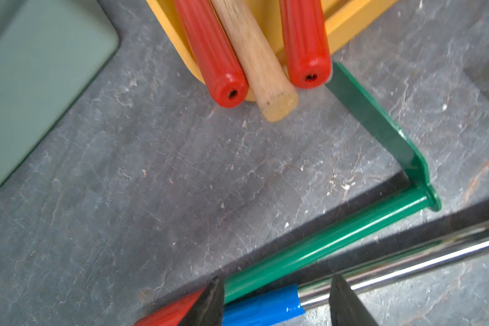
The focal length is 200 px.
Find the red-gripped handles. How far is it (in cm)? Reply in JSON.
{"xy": [208, 47], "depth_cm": 13.0}
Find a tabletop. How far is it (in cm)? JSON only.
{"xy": [140, 188], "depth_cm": 25.4}
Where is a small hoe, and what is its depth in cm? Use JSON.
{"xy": [328, 243], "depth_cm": 18.5}
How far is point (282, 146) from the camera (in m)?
0.218
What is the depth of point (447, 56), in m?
0.188
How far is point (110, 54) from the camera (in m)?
0.258
